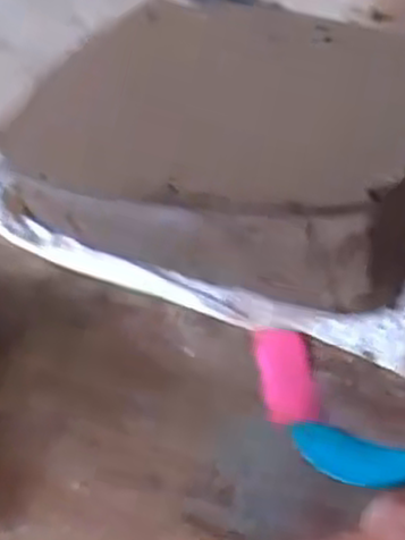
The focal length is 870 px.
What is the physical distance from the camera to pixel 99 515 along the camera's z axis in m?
0.695

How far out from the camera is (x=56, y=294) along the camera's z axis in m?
0.885

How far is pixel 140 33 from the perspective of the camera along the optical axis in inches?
40.30

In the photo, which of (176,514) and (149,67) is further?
(149,67)

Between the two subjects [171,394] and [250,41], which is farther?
[250,41]

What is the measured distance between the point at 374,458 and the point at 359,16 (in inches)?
31.72

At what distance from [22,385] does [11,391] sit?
1.1 centimetres

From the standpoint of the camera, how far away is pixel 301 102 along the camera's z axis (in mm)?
1006

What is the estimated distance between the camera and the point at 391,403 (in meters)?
0.759

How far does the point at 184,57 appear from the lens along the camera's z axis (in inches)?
40.43

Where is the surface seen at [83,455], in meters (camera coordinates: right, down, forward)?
(-0.101, 0.157, 0.742)

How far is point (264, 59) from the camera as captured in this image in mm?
1018

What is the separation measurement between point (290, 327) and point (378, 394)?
4.28 inches

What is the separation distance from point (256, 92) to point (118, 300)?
310mm

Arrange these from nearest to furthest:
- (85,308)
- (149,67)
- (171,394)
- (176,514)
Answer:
1. (176,514)
2. (171,394)
3. (85,308)
4. (149,67)

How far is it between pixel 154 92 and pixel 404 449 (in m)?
0.501

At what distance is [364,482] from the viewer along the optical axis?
69.9cm

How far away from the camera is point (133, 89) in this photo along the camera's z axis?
3.240ft

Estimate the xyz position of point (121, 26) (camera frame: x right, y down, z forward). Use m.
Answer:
(-0.094, -0.285, 1.021)

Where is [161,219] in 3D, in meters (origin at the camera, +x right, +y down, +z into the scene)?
(-0.039, -0.049, 0.840)

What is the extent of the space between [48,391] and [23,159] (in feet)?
0.788

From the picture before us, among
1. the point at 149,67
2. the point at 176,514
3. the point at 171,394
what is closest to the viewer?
the point at 176,514

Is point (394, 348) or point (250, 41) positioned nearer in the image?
point (394, 348)
